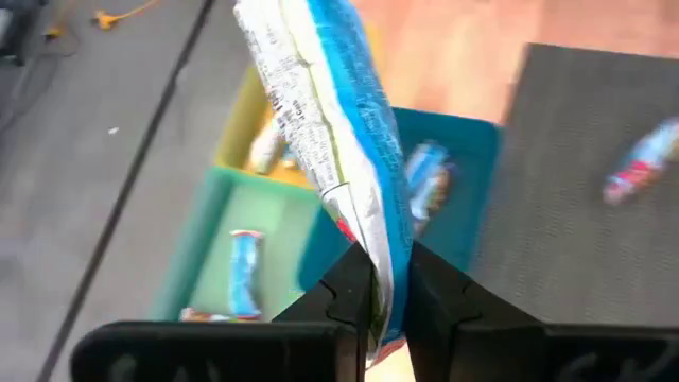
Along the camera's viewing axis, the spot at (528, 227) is 417 mm out.
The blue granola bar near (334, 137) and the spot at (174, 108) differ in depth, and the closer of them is the blue granola bar near (334, 137).
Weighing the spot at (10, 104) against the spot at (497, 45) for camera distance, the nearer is the spot at (497, 45).
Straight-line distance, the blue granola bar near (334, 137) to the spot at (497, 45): 509 mm.
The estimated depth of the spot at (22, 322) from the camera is 1687 mm.
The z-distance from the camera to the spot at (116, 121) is 1944 mm.
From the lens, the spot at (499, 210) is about 432 mm away.
